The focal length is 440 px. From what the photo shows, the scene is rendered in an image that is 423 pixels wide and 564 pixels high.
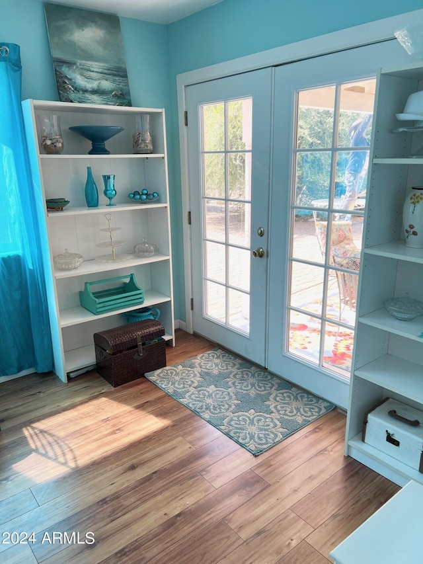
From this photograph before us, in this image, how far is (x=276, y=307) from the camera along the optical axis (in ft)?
9.41

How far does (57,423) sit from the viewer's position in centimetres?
255

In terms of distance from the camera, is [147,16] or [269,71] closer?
[269,71]

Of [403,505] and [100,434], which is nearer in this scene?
[403,505]

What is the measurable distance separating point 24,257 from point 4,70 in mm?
1123

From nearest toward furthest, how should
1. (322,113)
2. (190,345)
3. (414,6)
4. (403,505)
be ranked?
(403,505) → (414,6) → (322,113) → (190,345)

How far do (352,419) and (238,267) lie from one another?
1336mm

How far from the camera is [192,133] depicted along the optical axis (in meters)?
3.25

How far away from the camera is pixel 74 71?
9.38 feet

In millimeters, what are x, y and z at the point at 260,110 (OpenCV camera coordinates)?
(299, -1053, 2682)

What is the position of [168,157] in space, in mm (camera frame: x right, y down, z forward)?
(-349, -1007, 3514)

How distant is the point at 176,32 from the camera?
3219 mm

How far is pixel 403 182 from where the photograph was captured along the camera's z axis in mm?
2027

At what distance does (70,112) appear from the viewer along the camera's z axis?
294 cm

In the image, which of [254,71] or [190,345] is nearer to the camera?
[254,71]

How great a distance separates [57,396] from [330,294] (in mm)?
1839

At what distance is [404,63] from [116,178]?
204 cm

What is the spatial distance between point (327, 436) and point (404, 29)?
1947 mm

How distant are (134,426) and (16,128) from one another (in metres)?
1.92

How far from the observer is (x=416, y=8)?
186cm

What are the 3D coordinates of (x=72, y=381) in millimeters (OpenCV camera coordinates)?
(-959, 688, 3006)

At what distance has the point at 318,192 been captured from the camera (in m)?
2.46

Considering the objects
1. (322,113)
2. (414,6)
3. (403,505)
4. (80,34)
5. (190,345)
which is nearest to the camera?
(403,505)
